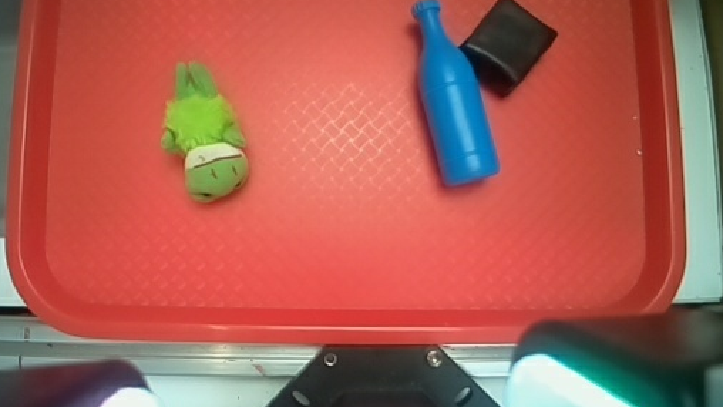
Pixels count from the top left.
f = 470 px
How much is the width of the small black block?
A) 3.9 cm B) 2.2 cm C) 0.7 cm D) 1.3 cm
A) 3.9 cm
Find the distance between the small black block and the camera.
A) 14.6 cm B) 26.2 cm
B) 26.2 cm
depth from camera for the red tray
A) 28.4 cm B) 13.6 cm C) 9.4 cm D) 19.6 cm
A) 28.4 cm
